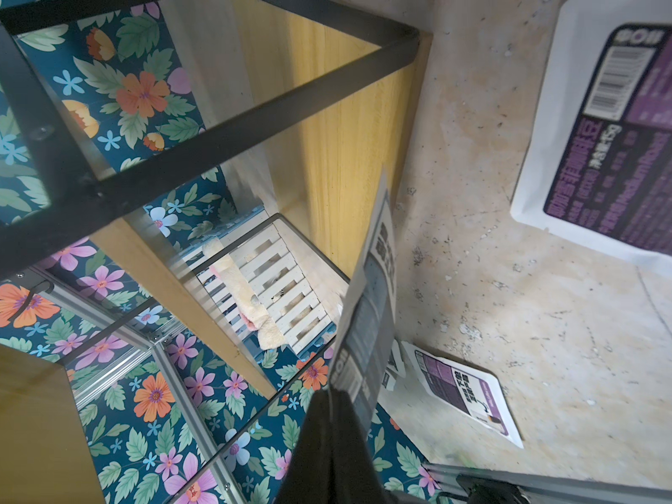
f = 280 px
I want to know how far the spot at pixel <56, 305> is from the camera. Roughly 0.587 m.
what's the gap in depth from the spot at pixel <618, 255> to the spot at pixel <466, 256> Roughly 0.075 m.
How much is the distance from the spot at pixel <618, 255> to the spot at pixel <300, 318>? Roughly 0.511 m.
